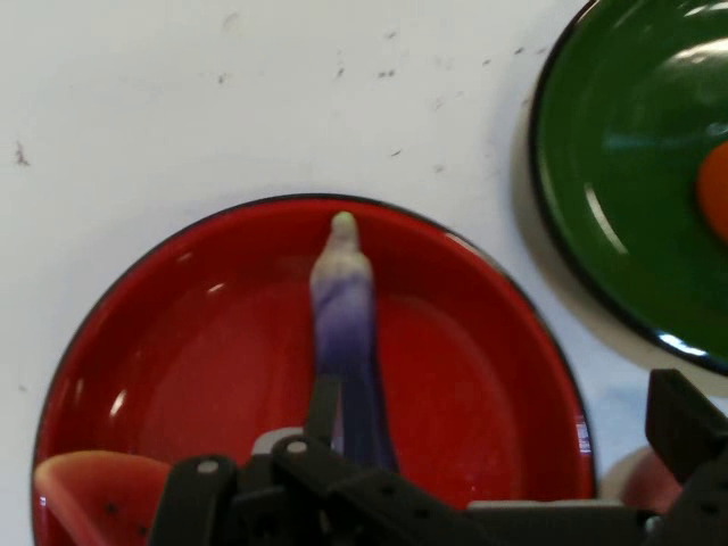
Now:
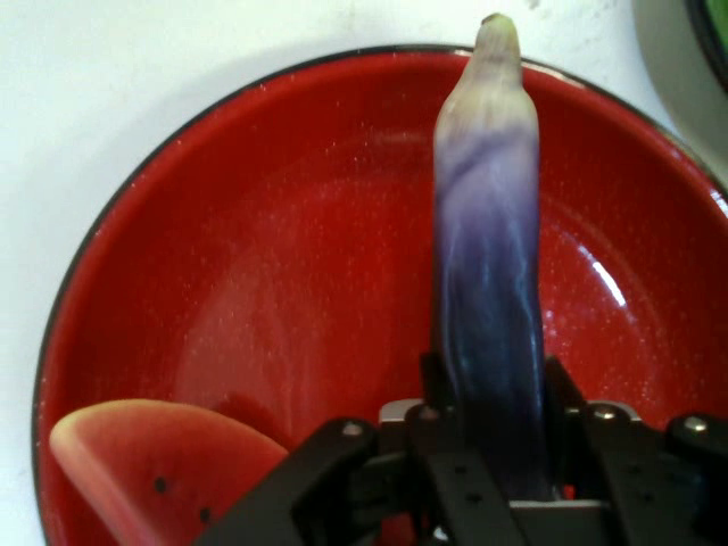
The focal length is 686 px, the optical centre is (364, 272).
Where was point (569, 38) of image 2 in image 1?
[461, 195]
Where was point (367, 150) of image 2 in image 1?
[304, 262]
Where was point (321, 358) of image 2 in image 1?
[252, 413]
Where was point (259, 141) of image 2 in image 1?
[225, 250]
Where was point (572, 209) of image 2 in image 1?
[447, 319]
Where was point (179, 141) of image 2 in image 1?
[166, 246]
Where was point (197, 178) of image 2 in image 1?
[177, 272]
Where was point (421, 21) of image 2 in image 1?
[357, 174]
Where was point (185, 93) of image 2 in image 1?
[186, 212]
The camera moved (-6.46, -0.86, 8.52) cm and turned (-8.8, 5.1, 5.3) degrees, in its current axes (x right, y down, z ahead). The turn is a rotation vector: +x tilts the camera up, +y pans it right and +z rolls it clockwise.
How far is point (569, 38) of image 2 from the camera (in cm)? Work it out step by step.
In image 1: (461, 195)
Lens distortion: small
With the camera's turn undone = (461, 195) rotated by (8.8, -5.1, -5.3) degrees = (389, 81)
Shift in x = 389 - 569 = -180 px
Pixels from centre = 389 - 364 = 25 px
Depth = (focal length * move right - pixels from centre * move ahead) / shift = (686 * (-6.46) - 25 * 8.52) / (-180) = (-4431.56 - 213) / (-180) = -4644.56 / (-180) = 25.8 cm
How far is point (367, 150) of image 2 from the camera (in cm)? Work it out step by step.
In image 1: (304, 262)
Lens distortion: small
With the camera's turn undone = (304, 262) rotated by (8.8, -5.1, -5.3) degrees = (235, 164)
Shift in x = 235 - 367 = -132 px
Pixels from centre = 235 - 364 = -129 px
Depth = (focal length * move right - pixels from centre * move ahead) / shift = (686 * (-6.46) - (-129) * 8.52) / (-132) = (-4431.56 - (-1099.08)) / (-132) = -3332.48 / (-132) = 25.2 cm
